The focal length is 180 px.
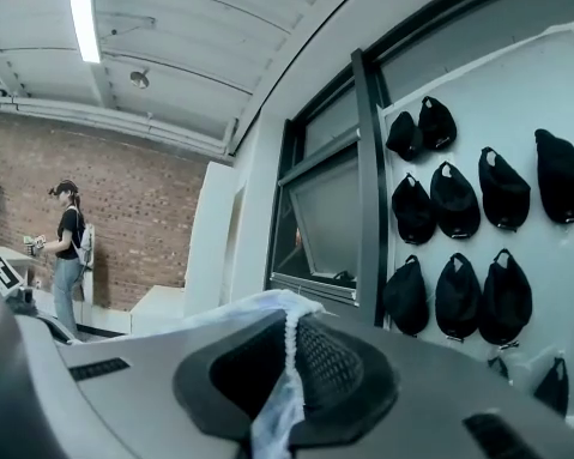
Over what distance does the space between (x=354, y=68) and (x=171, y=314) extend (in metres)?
2.040

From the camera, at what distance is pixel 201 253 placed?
4.006 ft

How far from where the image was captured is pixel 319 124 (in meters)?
1.481

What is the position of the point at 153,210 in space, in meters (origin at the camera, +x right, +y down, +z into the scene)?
(-1.661, -0.224, 1.974)

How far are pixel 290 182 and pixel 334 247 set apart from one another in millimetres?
635

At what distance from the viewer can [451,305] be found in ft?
1.235

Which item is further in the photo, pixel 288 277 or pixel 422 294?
pixel 288 277

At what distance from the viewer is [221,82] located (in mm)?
1517

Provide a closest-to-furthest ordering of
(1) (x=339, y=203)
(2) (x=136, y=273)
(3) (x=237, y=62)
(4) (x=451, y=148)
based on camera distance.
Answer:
1. (4) (x=451, y=148)
2. (1) (x=339, y=203)
3. (3) (x=237, y=62)
4. (2) (x=136, y=273)

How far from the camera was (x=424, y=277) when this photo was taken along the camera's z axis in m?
0.536

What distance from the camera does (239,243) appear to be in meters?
1.347

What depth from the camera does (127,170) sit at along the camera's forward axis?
181.3cm

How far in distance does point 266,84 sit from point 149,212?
1.983 meters

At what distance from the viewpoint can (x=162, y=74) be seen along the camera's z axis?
1.334m

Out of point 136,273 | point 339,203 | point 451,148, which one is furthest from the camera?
point 136,273

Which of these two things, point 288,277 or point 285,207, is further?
point 285,207

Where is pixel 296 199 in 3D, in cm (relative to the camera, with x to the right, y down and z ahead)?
(8.1, -25.6, 152.0)

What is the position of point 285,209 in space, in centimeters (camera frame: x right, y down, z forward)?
(-1.1, -17.0, 149.8)

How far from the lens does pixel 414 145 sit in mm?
569

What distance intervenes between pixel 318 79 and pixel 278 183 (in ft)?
3.065

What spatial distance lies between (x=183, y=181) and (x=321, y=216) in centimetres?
192.8

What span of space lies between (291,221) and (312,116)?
1025mm

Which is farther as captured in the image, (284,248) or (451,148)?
(284,248)
